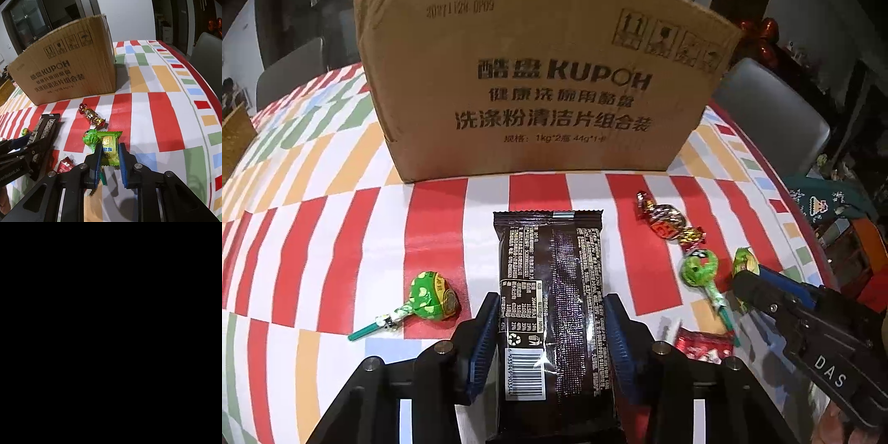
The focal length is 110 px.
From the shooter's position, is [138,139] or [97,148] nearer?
[97,148]

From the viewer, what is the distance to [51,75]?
174 mm

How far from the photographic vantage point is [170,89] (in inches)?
7.58

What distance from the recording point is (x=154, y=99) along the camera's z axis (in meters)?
0.182

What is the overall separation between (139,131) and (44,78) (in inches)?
8.00

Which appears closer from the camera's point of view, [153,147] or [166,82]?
[153,147]

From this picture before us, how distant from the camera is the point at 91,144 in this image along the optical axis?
0.433 feet

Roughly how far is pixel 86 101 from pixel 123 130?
10.2cm

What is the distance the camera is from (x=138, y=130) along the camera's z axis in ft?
0.496

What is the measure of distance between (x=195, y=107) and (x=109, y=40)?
21.1 centimetres

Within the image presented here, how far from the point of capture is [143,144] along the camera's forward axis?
13.5cm

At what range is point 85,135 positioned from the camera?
13.7 centimetres

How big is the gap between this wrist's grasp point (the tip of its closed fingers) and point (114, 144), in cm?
1.8

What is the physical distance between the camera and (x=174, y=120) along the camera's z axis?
14.8cm

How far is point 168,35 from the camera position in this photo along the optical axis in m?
2.256

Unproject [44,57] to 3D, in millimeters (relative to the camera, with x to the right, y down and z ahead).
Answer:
(-114, -95, 139)

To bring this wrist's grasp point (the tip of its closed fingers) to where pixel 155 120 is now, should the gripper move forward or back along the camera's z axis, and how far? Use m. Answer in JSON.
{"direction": "forward", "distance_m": 0.029}

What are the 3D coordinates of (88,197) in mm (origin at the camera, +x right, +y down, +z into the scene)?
(-29, 111, 101)

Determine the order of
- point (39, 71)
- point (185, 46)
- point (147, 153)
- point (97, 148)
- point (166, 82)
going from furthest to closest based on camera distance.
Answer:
point (185, 46) → point (166, 82) → point (39, 71) → point (147, 153) → point (97, 148)

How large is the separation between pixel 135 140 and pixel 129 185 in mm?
85

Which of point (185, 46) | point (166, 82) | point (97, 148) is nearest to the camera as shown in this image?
point (97, 148)

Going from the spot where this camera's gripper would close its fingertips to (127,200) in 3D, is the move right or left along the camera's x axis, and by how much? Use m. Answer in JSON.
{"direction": "right", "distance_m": 0.020}

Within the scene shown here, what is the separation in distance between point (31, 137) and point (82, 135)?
117mm

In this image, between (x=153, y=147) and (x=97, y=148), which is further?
(x=153, y=147)

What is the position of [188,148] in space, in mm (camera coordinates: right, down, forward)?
(111, 51, 114)

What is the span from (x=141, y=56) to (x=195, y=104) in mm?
236

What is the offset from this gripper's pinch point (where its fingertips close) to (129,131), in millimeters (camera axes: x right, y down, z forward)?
(27, -14, 27)
